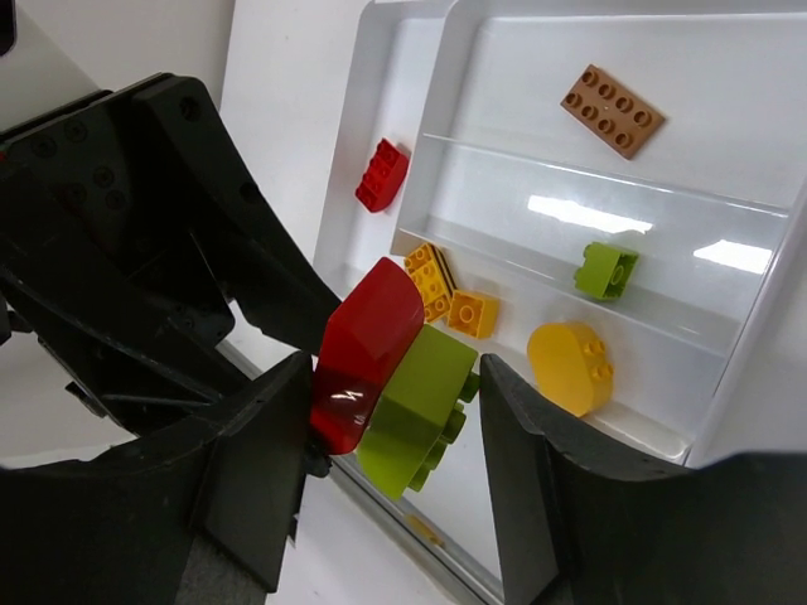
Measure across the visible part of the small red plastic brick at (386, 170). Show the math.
Real span ≈ 6.2 cm
Opposite edges: (368, 209), (397, 149)
Span in pixels = √((397 − 368)² + (209 − 149)²) = 67 px
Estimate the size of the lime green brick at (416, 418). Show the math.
Real span ≈ 5.2 cm
Opposite edges: (377, 487), (461, 343)
Span in pixels = √((461 − 377)² + (487 − 343)²) = 167 px
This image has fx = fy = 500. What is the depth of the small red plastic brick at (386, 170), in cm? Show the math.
Distance = focal length × real span ÷ span in pixels = 500 × 6.2 ÷ 67 = 46.3 cm
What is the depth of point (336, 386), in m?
0.135
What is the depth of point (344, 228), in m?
0.509
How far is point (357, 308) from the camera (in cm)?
12.9
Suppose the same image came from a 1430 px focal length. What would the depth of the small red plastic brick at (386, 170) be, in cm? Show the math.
Distance = focal length × real span ÷ span in pixels = 1430 × 6.2 ÷ 67 = 132.3 cm
